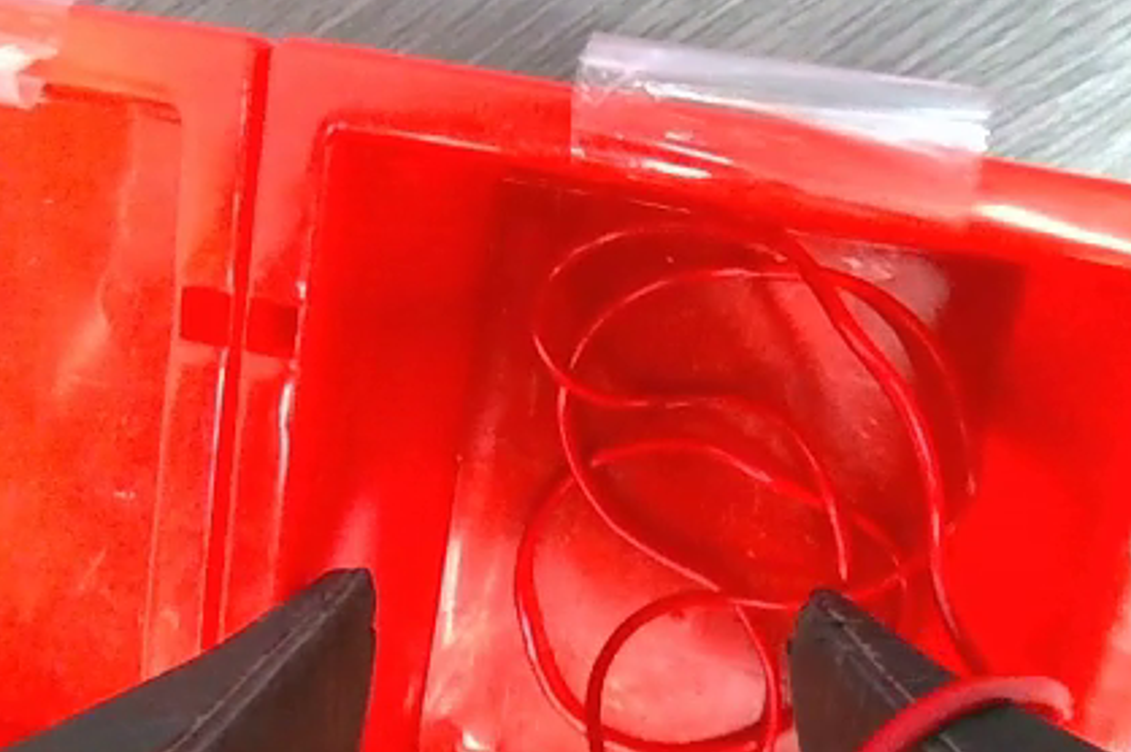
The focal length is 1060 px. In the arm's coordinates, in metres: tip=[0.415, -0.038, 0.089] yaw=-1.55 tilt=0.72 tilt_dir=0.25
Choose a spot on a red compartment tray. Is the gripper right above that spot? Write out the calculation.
Red compartment tray: pixel (133, 353)
Spot straight below the gripper: (644, 516)
Gap right in the picture ≈ -0.107 m
Gap up in the picture ≈ 0.030 m
Picture right, in the arm's axes = (cos(yaw), sin(yaw)) = (cos(-1.55), sin(-1.55)) = (0.021, -1.000)
Picture up, in the arm's axes = (-sin(yaw), cos(yaw)) = (1.000, 0.021)
Move = gap right × picture right + gap up × picture up = -0.107 × (0.021, -1.000) + 0.030 × (1.000, 0.021) = (0.028, 0.108) m
Goal = tip + move = (0.415, -0.038) + (0.028, 0.108) = (0.443, 0.070) m
Distance to move = √(0.028² + 0.108²) = 0.112 m
Lined up (within 0.02 m)? 0.112 ≥ 0.02, so no
